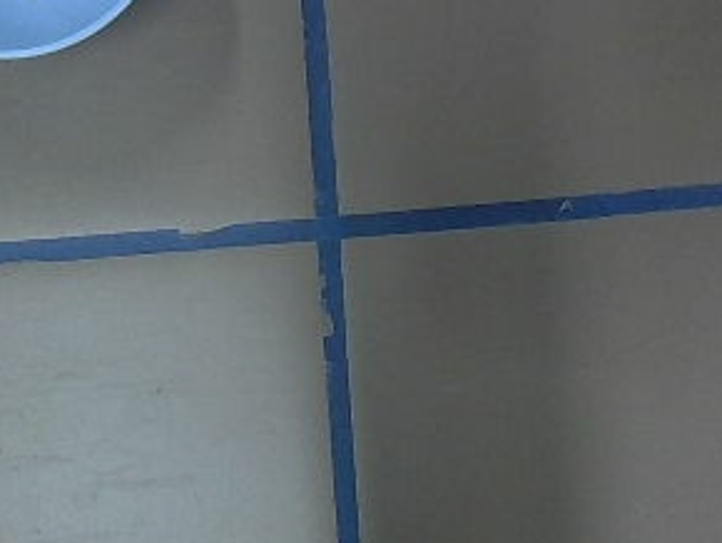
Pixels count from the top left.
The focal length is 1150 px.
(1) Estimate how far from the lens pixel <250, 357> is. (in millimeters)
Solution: 505 millimeters
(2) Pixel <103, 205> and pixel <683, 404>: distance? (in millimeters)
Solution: 269 millimeters
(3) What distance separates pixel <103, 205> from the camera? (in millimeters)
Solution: 496 millimeters
